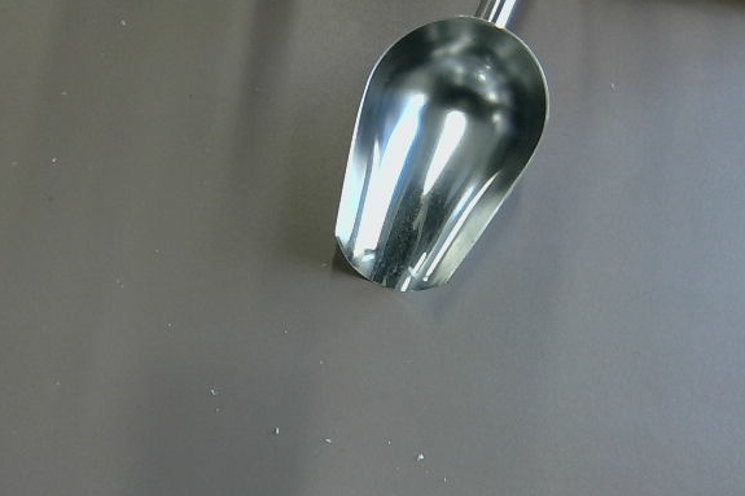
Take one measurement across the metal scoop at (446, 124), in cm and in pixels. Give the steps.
True span ≈ 9.5 cm
Edge pixels: (363, 97), (532, 153)
Span in the image = sqrt((532 - 363)^2 + (153 - 97)^2) = 178 px
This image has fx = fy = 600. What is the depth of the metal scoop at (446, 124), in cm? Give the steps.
Distance = focal length * true span / span in the image = 600 * 9.5 / 178 = 32.0 cm
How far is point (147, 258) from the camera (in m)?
0.351
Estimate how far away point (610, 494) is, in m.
0.326
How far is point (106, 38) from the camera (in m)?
0.369
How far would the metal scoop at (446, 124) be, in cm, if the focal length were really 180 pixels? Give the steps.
Distance = focal length * true span / span in the image = 180 * 9.5 / 178 = 9.6 cm
